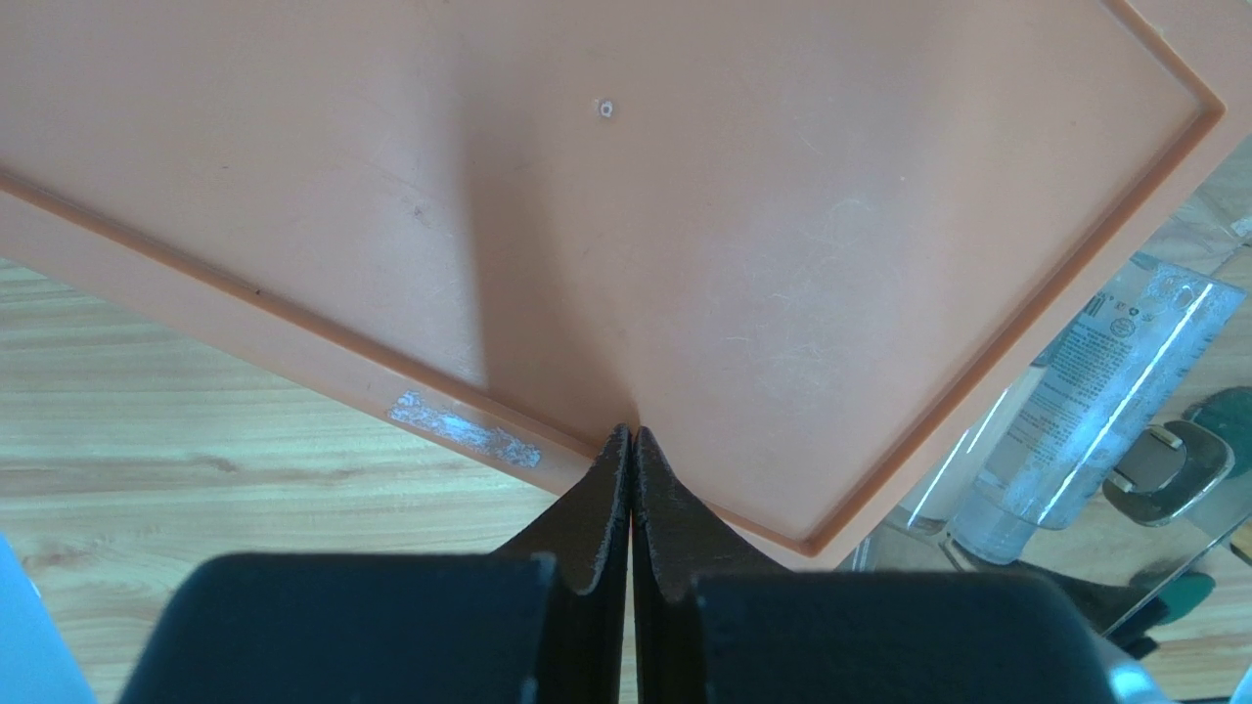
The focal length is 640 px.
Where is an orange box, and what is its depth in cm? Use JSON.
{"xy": [705, 221], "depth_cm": 13.0}
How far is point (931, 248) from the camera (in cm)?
13.7
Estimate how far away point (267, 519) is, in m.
0.325
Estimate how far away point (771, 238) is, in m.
0.133
